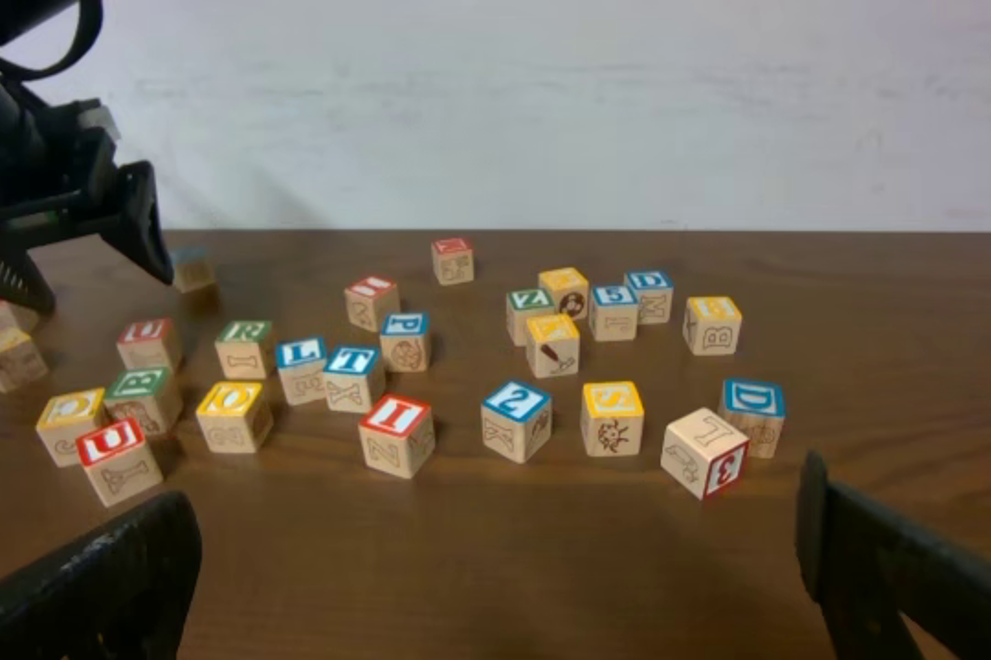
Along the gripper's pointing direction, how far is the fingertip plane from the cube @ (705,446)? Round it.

About 17cm.

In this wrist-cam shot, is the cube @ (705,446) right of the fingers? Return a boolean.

True

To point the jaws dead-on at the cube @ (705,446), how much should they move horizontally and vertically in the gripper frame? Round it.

Right: 10cm and down: 11cm.

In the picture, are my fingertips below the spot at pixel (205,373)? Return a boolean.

True.

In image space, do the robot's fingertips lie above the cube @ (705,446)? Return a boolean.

False.

